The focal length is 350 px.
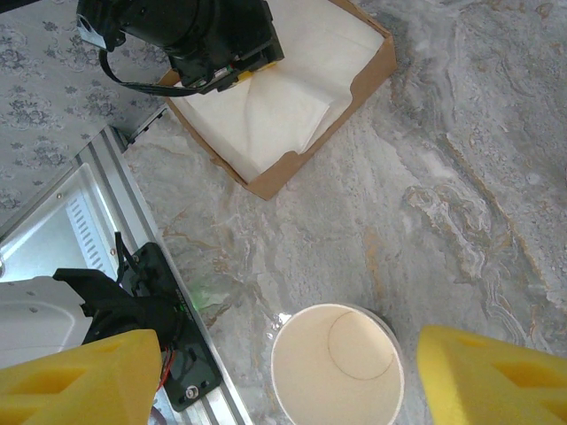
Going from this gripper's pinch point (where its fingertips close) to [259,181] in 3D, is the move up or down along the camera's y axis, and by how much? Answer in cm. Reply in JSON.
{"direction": "up", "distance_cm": 6.8}

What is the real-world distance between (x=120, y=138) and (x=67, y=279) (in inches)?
11.71

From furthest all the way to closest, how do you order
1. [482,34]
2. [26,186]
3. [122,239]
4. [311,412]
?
[26,186] > [122,239] > [482,34] > [311,412]

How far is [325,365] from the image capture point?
302 mm

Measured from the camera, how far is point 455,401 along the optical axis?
0.243 ft

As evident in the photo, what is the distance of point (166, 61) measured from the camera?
502 mm

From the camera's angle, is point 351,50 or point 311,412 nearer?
point 311,412

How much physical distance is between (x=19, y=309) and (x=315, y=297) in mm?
252

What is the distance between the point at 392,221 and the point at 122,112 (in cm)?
43.5

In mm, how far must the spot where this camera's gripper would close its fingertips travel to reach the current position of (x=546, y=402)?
56

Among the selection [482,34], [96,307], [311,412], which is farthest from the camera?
[482,34]

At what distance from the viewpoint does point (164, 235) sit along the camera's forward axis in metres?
0.453

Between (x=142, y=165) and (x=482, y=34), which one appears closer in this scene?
(x=482, y=34)

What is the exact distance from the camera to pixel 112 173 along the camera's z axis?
0.511 m

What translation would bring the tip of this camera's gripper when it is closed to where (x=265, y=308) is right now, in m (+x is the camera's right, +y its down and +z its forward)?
(-0.022, 0.070, 0.289)

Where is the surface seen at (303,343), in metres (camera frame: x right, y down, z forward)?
(0.014, 0.102, 0.267)

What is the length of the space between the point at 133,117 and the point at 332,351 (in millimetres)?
461

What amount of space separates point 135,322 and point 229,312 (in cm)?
10.7

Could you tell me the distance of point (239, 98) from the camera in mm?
416

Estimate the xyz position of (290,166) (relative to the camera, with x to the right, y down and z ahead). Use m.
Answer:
(0.006, -0.049, 0.372)

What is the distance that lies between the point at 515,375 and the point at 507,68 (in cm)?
35.7

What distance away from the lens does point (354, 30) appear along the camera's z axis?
36.5cm

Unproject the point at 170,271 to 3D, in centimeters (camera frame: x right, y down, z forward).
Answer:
(-14.5, 7.4, 43.7)

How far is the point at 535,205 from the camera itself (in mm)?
304

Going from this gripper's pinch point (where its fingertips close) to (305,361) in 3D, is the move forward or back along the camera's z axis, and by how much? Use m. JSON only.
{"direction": "forward", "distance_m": 0.176}

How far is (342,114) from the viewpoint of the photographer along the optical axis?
1.206 feet
